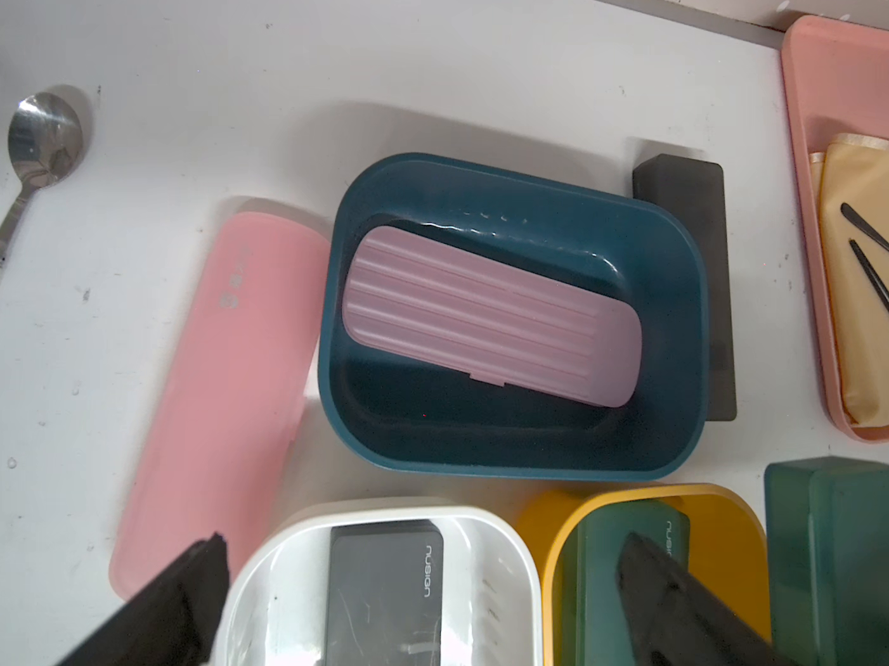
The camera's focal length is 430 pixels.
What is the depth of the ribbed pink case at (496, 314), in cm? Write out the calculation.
Physical size ≈ 7.5 cm
Edge pixels: (476, 380), (511, 266)
Size in pixels = √((511 - 476)² + (380 - 266)²) = 119 px
Distance from the camera = focal length × physical size / size in pixels = 430 × 7.5 / 119 = 27.1 cm
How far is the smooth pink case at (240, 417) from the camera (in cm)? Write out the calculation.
Physical size ≈ 8.1 cm
Edge pixels: (161, 393), (298, 435)
Size in pixels = √((298 - 161)² + (435 - 393)²) = 143 px
Distance from the camera = focal length × physical size / size in pixels = 430 × 8.1 / 143 = 24.4 cm
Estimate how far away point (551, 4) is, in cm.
36.1
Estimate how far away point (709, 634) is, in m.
0.069
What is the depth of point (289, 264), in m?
0.268
